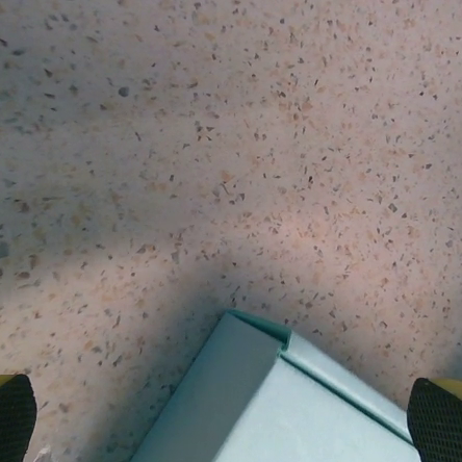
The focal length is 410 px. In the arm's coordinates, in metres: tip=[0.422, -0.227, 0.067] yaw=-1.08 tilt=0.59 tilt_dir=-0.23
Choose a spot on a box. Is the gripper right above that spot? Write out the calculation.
Box: pixel (265, 418)
Going straight down, the gripper lands at: (161, 341)
Gap right in the picture ≈ 0.019 m
Gap up in the picture ≈ -0.015 m
Picture right, in the arm's axes = (cos(yaw), sin(yaw)) = (cos(-1.08), sin(-1.08)) = (0.471, -0.882)
Picture up, in the arm's axes = (-sin(yaw), cos(yaw)) = (0.882, 0.471)
Move = gap right × picture right + gap up × picture up = 0.019 × (0.471, -0.882) + (-0.015) × (0.882, 0.471) = (-0.004, -0.024) m
New position = tip + move = (0.422, -0.227) + (-0.004, -0.024) = (0.418, -0.251) m
Distance to move = √((-0.004)² + (-0.024)²) = 0.024 m
Lined up (within 0.02 m)? 0.024 ≥ 0.02, so no
